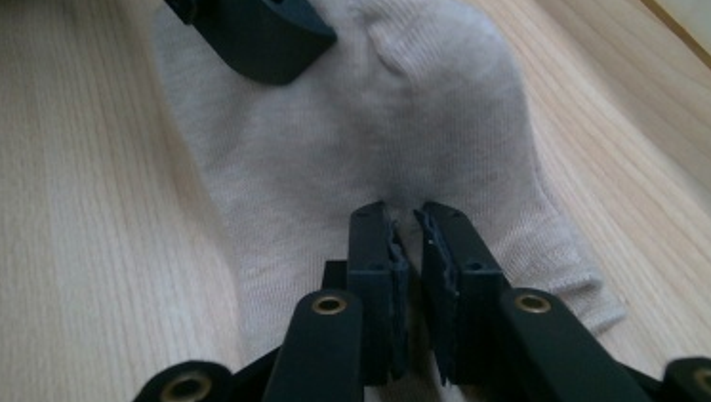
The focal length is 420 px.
Operator: Given the spot at pixel (2, 166) and the spot at pixel (610, 343), return the one closer to the camera.
Robot: The spot at pixel (610, 343).
Operator: How far is the spot at pixel (622, 341) from where the picture was taken?
Robot: Approximately 0.104 metres.
Operator: Which one is farther, camera-wise: the spot at pixel (21, 393) or the spot at pixel (591, 52)?
Robot: The spot at pixel (591, 52).
Operator: Find the depth of the spot at pixel (111, 10).
Robot: Approximately 0.163 metres.
